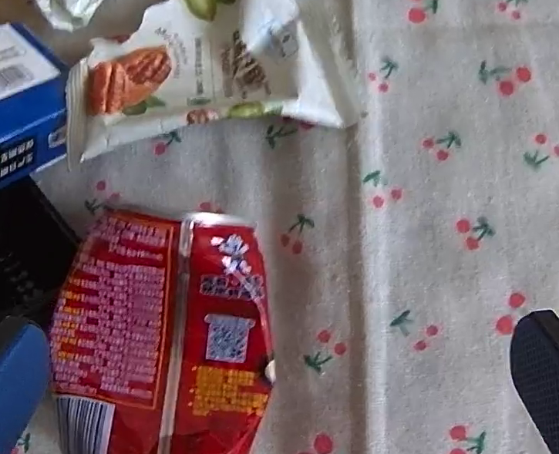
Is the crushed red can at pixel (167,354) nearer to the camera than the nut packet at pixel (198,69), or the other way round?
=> the crushed red can
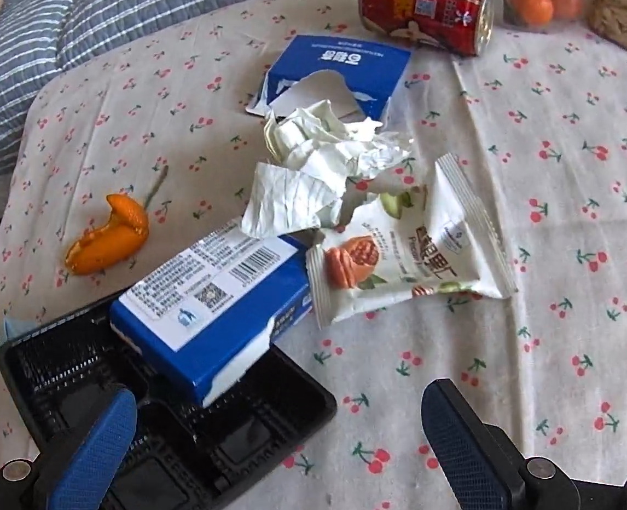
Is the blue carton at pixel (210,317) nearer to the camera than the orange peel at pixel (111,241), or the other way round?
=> the blue carton
